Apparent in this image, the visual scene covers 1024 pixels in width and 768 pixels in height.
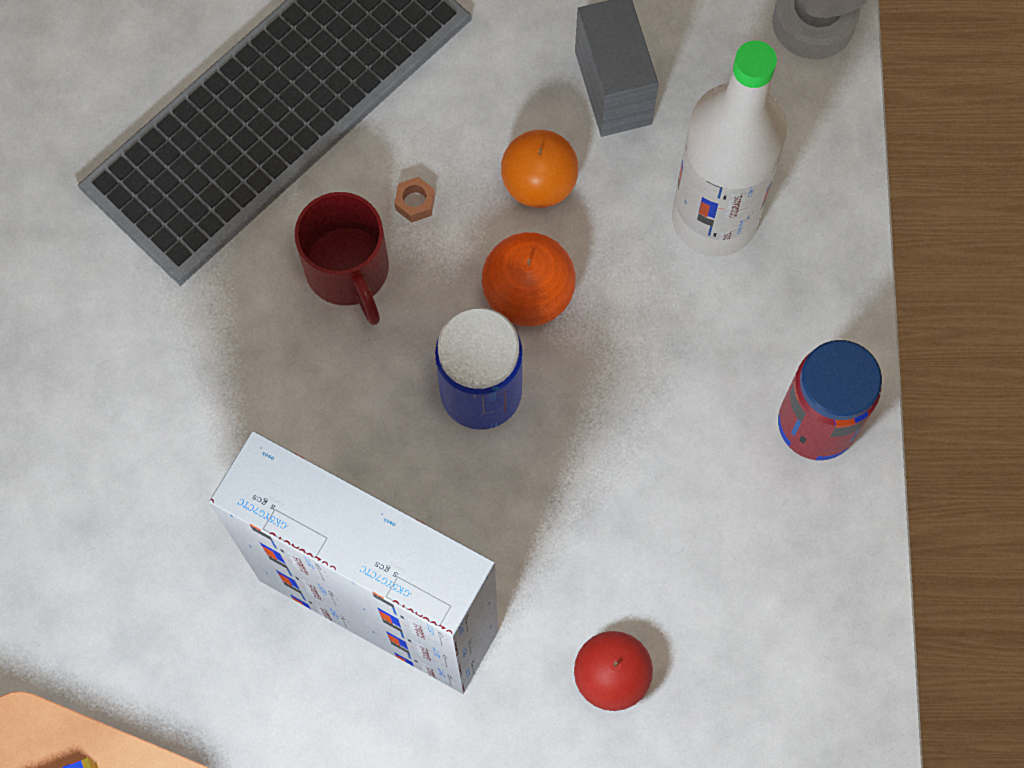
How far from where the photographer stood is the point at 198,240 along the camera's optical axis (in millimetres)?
1660

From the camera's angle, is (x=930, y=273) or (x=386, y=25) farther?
(x=930, y=273)

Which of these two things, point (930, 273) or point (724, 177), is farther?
point (930, 273)

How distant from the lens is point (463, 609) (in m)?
1.301

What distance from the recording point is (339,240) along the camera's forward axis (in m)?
1.674

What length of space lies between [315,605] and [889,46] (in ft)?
4.877

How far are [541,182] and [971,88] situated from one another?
122.5 centimetres

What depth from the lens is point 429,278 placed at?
1.667m

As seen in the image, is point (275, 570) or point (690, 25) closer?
point (275, 570)

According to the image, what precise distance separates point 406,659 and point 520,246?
1.156ft

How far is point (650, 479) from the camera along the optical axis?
5.295 ft

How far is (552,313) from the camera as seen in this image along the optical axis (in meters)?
1.610

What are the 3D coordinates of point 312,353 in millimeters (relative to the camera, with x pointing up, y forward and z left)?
(26, 1647, 171)

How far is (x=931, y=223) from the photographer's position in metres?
2.609

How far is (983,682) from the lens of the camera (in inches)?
95.51

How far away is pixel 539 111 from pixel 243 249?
0.950 feet

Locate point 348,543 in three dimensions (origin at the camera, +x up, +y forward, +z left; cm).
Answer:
(-10.9, 131.5, 11.2)
